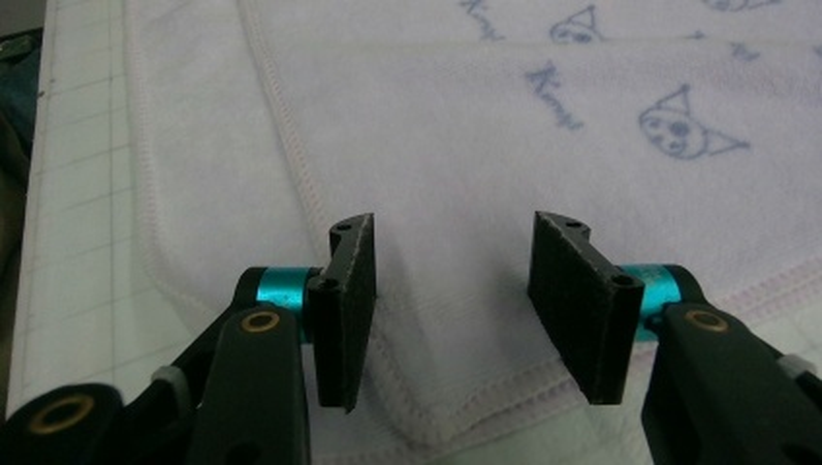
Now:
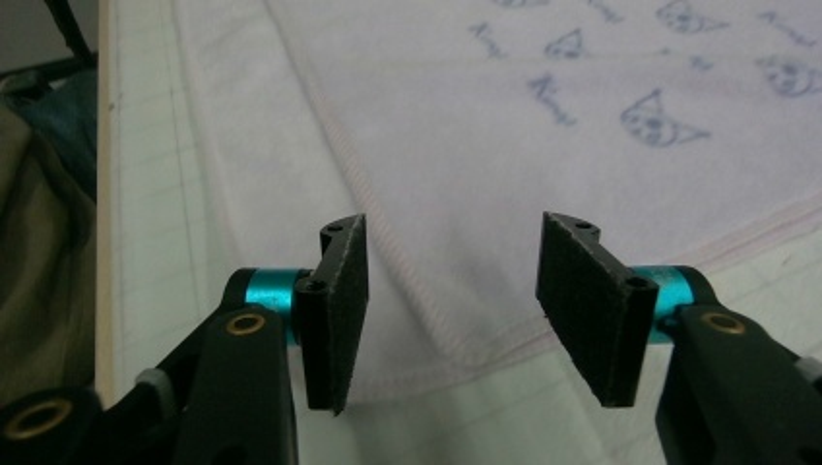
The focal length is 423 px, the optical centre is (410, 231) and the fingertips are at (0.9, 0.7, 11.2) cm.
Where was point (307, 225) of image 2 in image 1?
[248, 250]
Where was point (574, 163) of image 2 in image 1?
[577, 179]
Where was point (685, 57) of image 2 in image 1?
[723, 42]
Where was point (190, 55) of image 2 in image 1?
[134, 31]
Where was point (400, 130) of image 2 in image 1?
[367, 132]
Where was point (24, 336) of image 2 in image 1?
out of view
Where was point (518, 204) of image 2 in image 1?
[504, 231]
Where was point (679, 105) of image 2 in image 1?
[712, 106]
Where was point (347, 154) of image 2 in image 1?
[302, 161]
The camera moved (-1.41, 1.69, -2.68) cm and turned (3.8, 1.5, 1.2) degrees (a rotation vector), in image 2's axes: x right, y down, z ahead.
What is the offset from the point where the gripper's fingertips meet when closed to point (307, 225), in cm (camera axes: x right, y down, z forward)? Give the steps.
In image 1: (248, 250)
Lens distortion: small
With the camera's turn undone = (248, 250) rotated by (-3.8, -1.5, -1.2) degrees = (235, 282)
Parallax in x = 235 - 307 = -72 px
Pixels from centre = 235 - 410 = -175 px
Depth = (focal length × move right - pixels from centre × move ahead) / parallax = (423 × (-1.41) - (-175) × (-2.68)) / (-72) = (-596.43 - 469) / (-72) = -1065.43 / (-72) = 14.8 cm
Right of the camera = (x - centre x) × depth / focal length = (307 - 410) × 14.8 / 423 = -3.6 cm
Down from the camera = (y - centre y) × depth / focal length = (225 - 231) × 14.8 / 423 = -0.2 cm
From the fingertips = (right, down, depth) - fingertips = (-3.6, -0.2, 14.8) - (0.9, 0.7, 11.2) = (-4.5, -0.9, 3.6) cm
Between the fingers? no
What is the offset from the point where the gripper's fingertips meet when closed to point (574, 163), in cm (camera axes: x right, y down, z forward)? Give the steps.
In image 1: (577, 179)
Lens distortion: small
With the camera's turn undone = (577, 179) rotated by (-3.8, -1.5, -1.2) degrees = (563, 204)
Parallax in y = 204 - 163 = 41 px
Pixels from centre = 204 - 231 = -27 px
Depth = (focal length × move down - pixels from centre × move ahead) / parallax = (423 × 1.69 - (-27) × (-2.68)) / 41 = (714.87 - 72.36) / 41 = 642.51 / 41 = 15.7 cm
Right of the camera = (x - centre x) × depth / focal length = (574 - 410) × 15.7 / 423 = 6.1 cm
Down from the camera = (y - centre y) × depth / focal length = (163 - 231) × 15.7 / 423 = -2.5 cm
From the fingertips = (right, down, depth) - fingertips = (6.1, -2.5, 15.7) - (0.9, 0.7, 11.2) = (5.2, -3.2, 4.5) cm
Between the fingers? no
